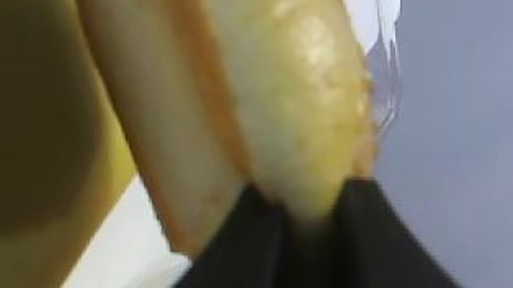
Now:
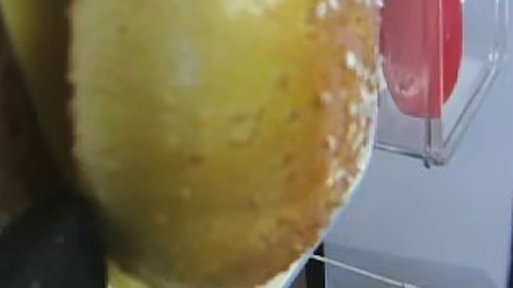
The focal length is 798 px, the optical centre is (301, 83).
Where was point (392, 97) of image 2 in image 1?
hidden
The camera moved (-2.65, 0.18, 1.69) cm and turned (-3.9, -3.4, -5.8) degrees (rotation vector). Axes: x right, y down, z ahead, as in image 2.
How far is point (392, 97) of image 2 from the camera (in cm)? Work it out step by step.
Match in image 1: hidden, so can't triangulate
Estimated depth: about 32.4 cm
